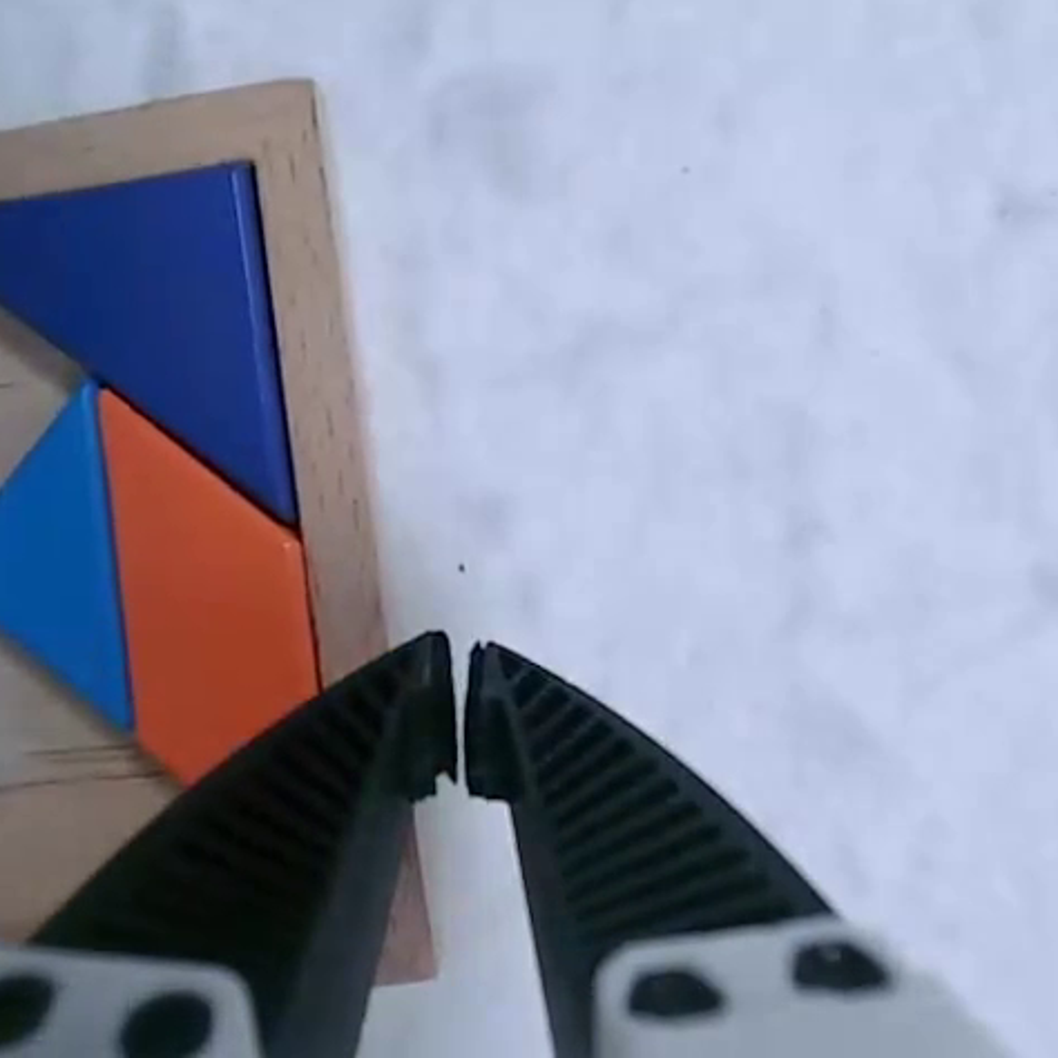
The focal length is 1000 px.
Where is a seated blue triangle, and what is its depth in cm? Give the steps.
Pixel: (141, 275)
Opposite edges: (98, 375), (251, 178)
Span in pixels = sqrt((251 - 98)**2 + (375 - 178)**2) = 249 px
True span ~ 3.3 cm
Distance = focal length * true span / span in pixels = 1000 * 3.3 / 249 = 13.3 cm
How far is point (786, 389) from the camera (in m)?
0.14
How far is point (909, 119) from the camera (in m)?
0.14
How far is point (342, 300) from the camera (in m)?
0.13
